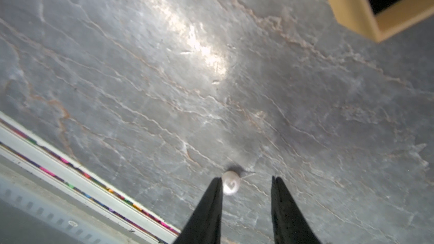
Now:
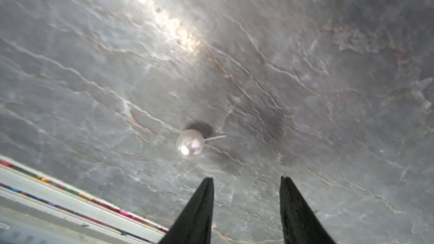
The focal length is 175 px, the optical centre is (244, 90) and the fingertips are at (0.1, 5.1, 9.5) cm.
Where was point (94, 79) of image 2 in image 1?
[167, 127]
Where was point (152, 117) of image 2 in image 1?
[201, 155]
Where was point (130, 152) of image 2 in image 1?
[181, 178]
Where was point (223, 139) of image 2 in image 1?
[253, 175]
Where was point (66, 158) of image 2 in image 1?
[134, 178]
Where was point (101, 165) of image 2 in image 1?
[157, 185]
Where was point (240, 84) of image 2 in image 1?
[269, 137]
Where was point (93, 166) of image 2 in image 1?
[151, 185]
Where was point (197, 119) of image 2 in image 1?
[235, 159]
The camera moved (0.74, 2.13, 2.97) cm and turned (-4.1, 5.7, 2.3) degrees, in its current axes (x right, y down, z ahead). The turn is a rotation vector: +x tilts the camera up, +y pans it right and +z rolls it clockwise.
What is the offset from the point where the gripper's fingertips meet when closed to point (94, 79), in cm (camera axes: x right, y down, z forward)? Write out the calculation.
Same point in image 1: (167, 127)
Lens distortion: small
Corrected for the turn = (167, 127) rotated by (4.1, -5.7, -2.3) degrees = (148, 119)
Shift in x = 148 - 94 = 54 px
Pixels from centre = 148 - 244 = -96 px
Depth = (focal length * move right - pixels from centre * move ahead) / shift = (175 * 0.74 - (-96) * 2.97) / 54 = (129.5 - (-285.12)) / 54 = 414.62 / 54 = 7.7 cm
Right of the camera = (x - centre x) * depth / focal length = (94 - 244) * 7.7 / 175 = -6.6 cm
Down from the camera = (y - centre y) * depth / focal length = (79 - 90) * 7.7 / 175 = -0.5 cm
Offset = (right, down, depth) - fingertips = (-6.6, -0.5, 7.7) - (0.1, 5.1, 9.5) = (-6.7, -5.6, -1.8) cm
Is that point where the fingertips would close? no
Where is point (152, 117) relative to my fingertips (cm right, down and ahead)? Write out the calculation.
Same point in image 1: (201, 155)
Lens distortion: small
Corrected for the turn = (201, 155) rotated by (4.1, -5.7, -2.3) degrees = (186, 145)
Shift in x = 186 - 152 = 34 px
Pixels from centre = 186 - 244 = -58 px
Depth = (focal length * move right - pixels from centre * move ahead) / shift = (175 * 0.74 - (-58) * 2.97) / 34 = (129.5 - (-172.26)) / 34 = 301.76 / 34 = 8.9 cm
Right of the camera = (x - centre x) * depth / focal length = (152 - 244) * 8.9 / 175 = -4.7 cm
Down from the camera = (y - centre y) * depth / focal length = (117 - 90) * 8.9 / 175 = 1.4 cm
Offset = (right, down, depth) - fingertips = (-4.7, 1.4, 8.9) - (0.1, 5.1, 9.5) = (-4.8, -3.7, -0.6) cm
Is that point where the fingertips would close? no
